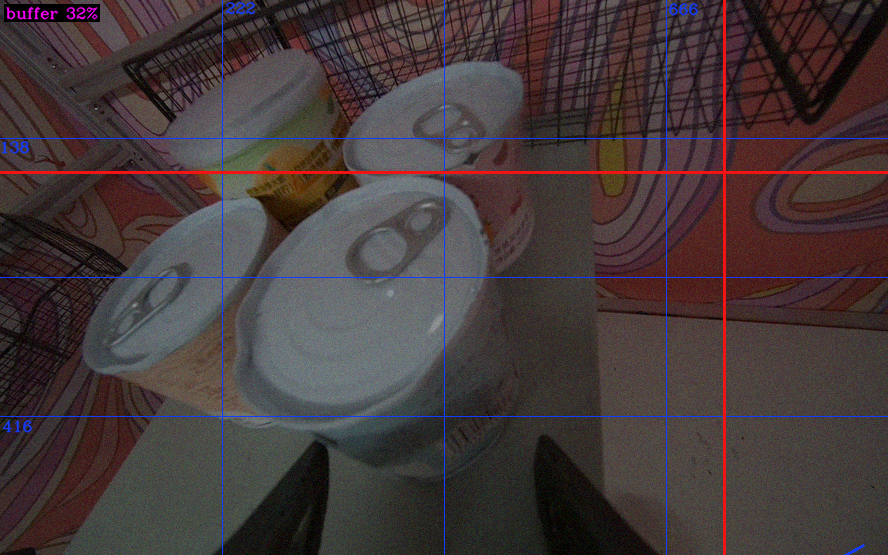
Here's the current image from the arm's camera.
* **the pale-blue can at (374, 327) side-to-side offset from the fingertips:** Left: 0.4 inches.
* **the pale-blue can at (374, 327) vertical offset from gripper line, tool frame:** Up: 1.7 inches.
